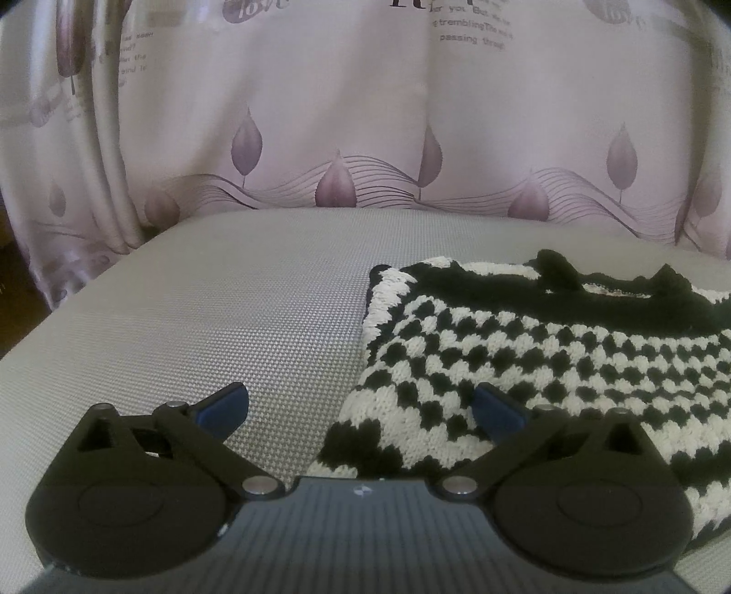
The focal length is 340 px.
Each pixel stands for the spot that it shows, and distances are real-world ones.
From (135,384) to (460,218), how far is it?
37.7 cm

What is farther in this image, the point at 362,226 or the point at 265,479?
the point at 362,226

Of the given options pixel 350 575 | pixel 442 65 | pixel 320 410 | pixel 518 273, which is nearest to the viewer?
pixel 350 575

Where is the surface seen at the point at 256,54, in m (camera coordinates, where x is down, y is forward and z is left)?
(-0.330, 0.348, 0.140)

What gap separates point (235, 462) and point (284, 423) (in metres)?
0.100

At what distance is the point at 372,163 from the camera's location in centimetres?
41.2

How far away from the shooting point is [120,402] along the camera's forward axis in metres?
0.168

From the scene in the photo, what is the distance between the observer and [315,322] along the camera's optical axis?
0.235 meters

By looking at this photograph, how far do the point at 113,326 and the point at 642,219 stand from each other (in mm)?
654

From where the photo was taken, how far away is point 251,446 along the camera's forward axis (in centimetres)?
15.1

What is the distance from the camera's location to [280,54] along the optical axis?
0.348 metres

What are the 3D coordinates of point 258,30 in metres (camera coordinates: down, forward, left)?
(-0.359, 0.326, 0.136)

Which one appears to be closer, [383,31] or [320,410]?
[320,410]

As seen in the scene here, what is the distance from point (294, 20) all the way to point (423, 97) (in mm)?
200

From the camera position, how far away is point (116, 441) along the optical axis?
66 mm

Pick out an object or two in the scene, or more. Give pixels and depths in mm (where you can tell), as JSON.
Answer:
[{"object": "small black-and-white knitted garment", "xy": [548, 357]}, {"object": "pale curtain", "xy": [366, 114], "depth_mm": 377}]

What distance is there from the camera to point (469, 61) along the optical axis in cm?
29.0

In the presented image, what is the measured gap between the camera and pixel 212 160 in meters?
0.442
